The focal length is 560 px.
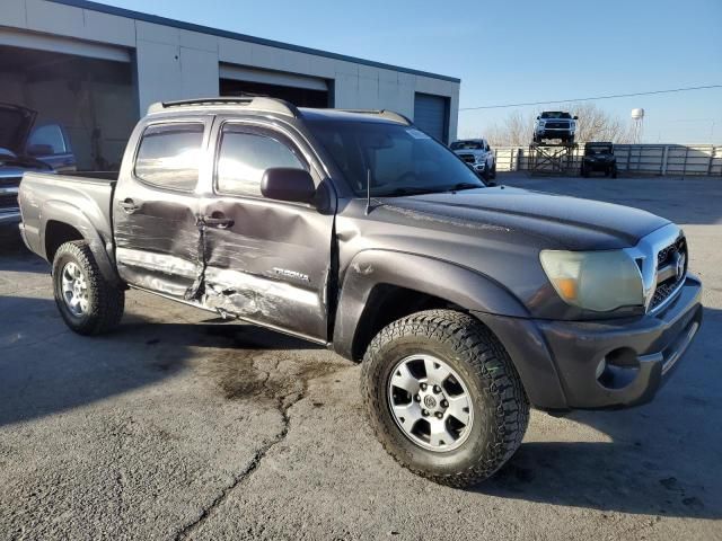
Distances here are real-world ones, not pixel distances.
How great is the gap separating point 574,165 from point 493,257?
128 ft

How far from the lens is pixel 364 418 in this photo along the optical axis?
11.2 ft

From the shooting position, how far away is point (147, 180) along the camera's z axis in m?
4.20

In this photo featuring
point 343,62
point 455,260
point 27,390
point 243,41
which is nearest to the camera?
point 455,260

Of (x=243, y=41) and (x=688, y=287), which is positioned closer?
(x=688, y=287)

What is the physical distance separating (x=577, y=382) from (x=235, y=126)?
2.56 metres

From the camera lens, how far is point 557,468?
9.50 feet

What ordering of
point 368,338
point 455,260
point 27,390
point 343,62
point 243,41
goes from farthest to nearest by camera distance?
point 343,62 → point 243,41 → point 27,390 → point 368,338 → point 455,260

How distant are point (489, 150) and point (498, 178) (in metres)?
5.60

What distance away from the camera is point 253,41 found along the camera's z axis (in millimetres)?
18172

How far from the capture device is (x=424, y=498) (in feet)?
8.62

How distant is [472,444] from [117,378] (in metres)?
2.61

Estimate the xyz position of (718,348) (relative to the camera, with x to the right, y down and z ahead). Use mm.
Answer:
(2853, 626, 4496)

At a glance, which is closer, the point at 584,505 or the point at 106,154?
the point at 584,505

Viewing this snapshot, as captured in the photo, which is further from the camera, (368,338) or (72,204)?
(72,204)

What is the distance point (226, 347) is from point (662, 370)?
10.6ft

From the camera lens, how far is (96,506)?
2523 millimetres

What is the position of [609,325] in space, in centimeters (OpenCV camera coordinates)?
(106, 23, 239)

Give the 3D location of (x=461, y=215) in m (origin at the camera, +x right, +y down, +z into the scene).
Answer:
(0.50, -0.27, 2.76)

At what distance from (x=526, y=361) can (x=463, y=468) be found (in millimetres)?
596

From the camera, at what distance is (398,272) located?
2.75 m

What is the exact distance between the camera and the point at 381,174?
3506mm

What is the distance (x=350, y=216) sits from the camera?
3.01 m
